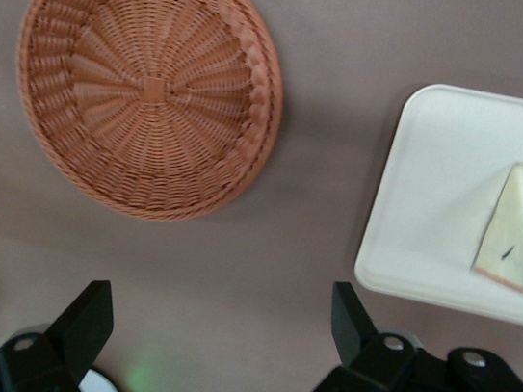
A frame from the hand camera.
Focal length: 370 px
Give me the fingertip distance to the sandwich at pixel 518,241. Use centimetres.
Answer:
42.0
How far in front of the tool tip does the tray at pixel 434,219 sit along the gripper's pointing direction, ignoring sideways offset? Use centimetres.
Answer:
27.5
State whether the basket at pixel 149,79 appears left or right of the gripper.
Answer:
left
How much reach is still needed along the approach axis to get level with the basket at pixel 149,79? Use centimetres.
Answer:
29.0
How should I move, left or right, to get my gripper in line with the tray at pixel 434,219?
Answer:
right
